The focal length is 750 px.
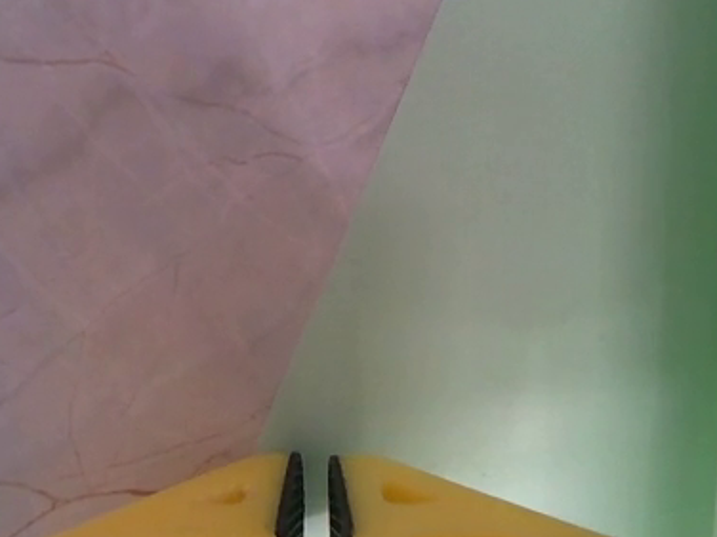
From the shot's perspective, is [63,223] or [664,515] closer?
[63,223]

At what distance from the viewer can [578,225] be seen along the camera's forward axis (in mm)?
94

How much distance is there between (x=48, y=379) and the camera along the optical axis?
0.257 feet

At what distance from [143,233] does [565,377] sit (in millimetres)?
59

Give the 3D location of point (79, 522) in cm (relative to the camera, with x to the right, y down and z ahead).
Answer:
(-3.2, 2.9, 8.7)

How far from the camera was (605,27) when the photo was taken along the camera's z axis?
0.276ft

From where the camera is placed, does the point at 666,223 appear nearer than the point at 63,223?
No

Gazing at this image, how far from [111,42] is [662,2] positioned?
0.201ft

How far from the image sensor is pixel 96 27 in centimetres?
6.6

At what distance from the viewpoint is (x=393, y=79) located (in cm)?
7.8

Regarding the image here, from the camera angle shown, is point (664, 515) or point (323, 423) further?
point (664, 515)

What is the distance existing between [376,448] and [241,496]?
0.02 metres

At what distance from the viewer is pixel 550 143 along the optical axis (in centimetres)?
8.8

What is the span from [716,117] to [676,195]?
0.01 m

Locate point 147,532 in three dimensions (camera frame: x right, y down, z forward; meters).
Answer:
(-0.020, 0.025, 0.071)

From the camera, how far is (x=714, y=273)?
105mm

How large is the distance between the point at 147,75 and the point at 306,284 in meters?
0.03

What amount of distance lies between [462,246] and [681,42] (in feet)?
0.12

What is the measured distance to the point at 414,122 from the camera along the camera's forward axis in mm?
81

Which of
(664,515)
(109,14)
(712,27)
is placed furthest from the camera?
(664,515)

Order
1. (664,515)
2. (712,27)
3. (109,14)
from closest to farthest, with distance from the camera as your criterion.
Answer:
(109,14), (712,27), (664,515)

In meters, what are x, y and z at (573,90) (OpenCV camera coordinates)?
(0.024, -0.020, 0.086)

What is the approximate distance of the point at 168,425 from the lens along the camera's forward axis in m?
0.09
